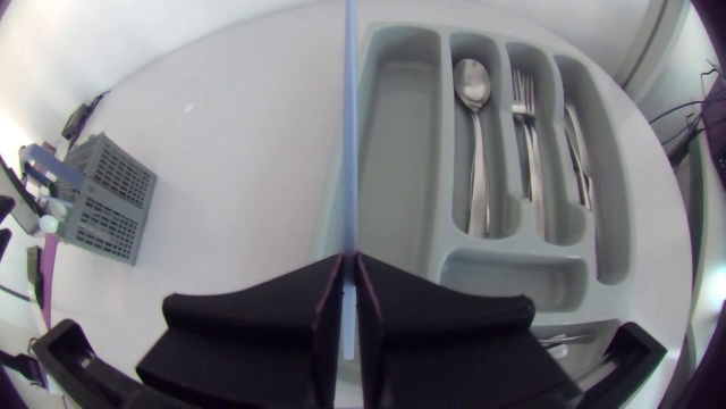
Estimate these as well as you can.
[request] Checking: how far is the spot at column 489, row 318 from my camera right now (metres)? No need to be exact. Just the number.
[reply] 0.04
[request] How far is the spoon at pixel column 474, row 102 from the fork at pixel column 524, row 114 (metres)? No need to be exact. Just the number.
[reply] 0.06
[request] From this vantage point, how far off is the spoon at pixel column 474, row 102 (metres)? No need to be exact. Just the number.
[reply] 0.24
